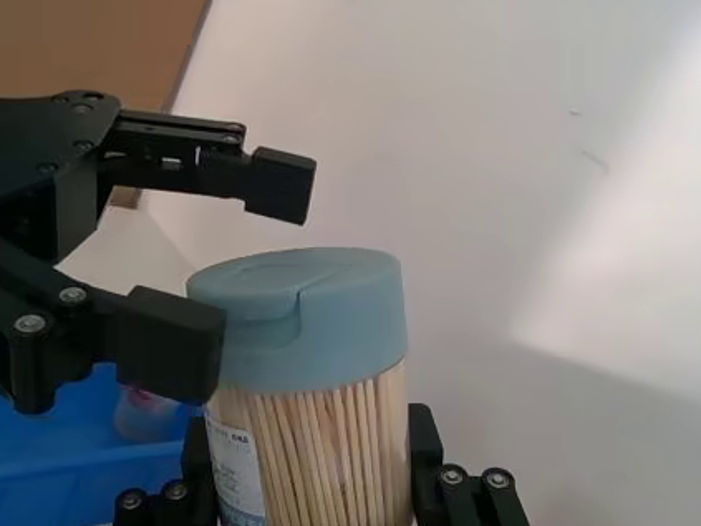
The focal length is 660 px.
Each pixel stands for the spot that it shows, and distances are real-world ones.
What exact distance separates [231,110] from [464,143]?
0.38 meters

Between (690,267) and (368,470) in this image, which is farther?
(690,267)

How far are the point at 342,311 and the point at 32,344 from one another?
0.06 metres

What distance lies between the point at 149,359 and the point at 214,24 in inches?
33.23

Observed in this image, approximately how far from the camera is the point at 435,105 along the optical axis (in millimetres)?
591

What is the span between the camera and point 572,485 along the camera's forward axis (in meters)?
0.48

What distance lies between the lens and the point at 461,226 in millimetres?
560

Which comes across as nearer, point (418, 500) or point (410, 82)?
point (418, 500)

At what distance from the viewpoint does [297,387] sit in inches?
4.99

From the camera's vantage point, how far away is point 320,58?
709 mm

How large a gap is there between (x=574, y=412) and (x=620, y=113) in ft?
0.70

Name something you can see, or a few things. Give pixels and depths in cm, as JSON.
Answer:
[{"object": "pale blue-grey lid", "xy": [323, 322], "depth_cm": 12.6}]

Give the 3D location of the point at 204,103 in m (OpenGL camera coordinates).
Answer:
(-0.202, 0.220, -0.880)

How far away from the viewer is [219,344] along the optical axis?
4.91 inches

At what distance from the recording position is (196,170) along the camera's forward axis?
0.19m

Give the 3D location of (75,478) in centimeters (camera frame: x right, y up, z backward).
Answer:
(-17.0, -13.3, -39.5)

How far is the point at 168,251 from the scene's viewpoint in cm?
86.0

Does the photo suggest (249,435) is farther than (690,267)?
No
